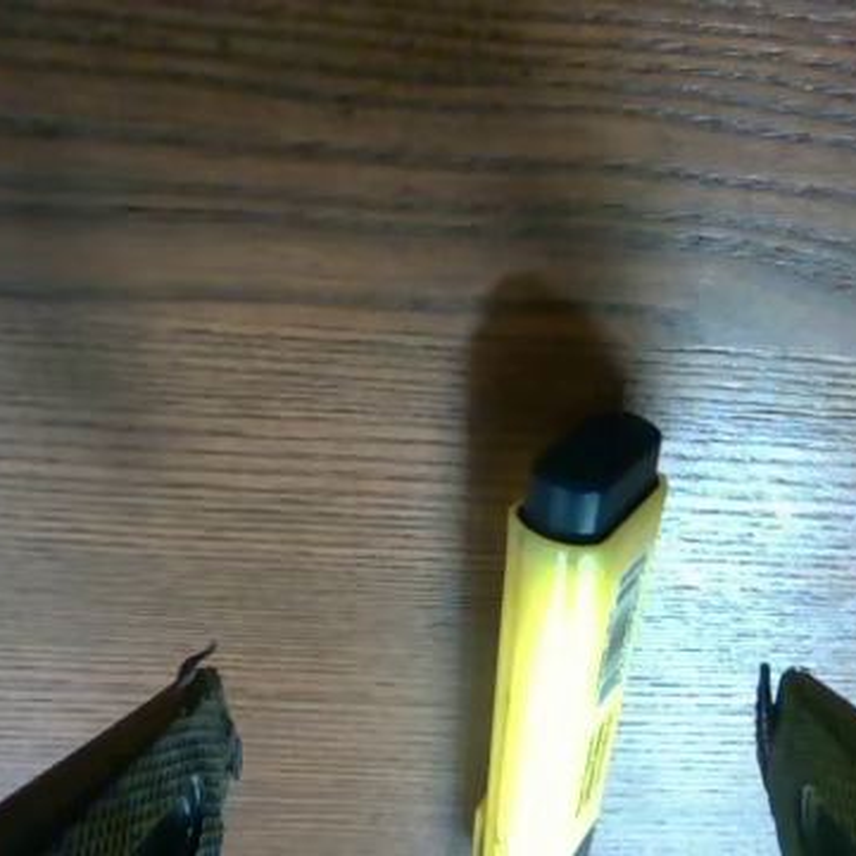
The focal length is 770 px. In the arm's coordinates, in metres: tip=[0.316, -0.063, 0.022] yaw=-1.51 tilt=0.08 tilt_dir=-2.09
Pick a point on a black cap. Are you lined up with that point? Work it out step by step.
Black cap: at (595, 476)
Where the gripper would land: (495, 640)
Error right in the image ~ 0.013 m
Error up in the image ~ 0.025 m
Image right, in the arm's axes = (cos(yaw), sin(yaw)) = (cos(-1.51), sin(-1.51)) = (0.061, -0.998)
Image up, in the arm's axes = (-sin(yaw), cos(yaw)) = (0.998, 0.061)
Move = error right * image right + error up * image up = 0.013 * (0.061, -0.998) + 0.025 * (0.998, 0.061) = (0.026, -0.011) m
Target = tip + move = (0.316, -0.063) + (0.026, -0.011) = (0.342, -0.074) m
Distance to move = sqrt(0.026**2 + (-0.011)**2) = 0.028 m
Lined up (within 0.02 m)? 0.028 >= 0.02, so no
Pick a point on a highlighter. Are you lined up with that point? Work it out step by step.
Highlighter: at (567, 666)
Where the gripper would land: (495, 640)
Error right in the image ~ 0.009 m
Error up in the image ~ -0.002 m
Image right, in the arm's axes = (cos(yaw), sin(yaw)) = (cos(-1.51), sin(-1.51)) = (0.061, -0.998)
Image up, in the arm's axes = (-sin(yaw), cos(yaw)) = (0.998, 0.061)
Move = error right * image right + error up * image up = 0.009 * (0.061, -0.998) + (-0.002) * (0.998, 0.061) = (-0.001, -0.009) m
Target = tip + move = (0.316, -0.063) + (-0.001, -0.009) = (0.315, -0.072) m
Distance to move = sqrt((-0.001)**2 + (-0.009)**2) = 0.009 m
Lined up (within 0.02 m)? 0.009 < 0.02, so yes
